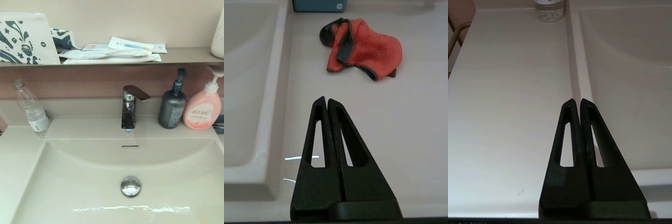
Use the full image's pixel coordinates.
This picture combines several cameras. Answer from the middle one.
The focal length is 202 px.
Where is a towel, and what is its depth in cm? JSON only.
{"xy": [362, 49], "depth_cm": 31.9}
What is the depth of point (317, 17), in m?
0.43
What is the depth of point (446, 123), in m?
0.29
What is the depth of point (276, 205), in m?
0.23
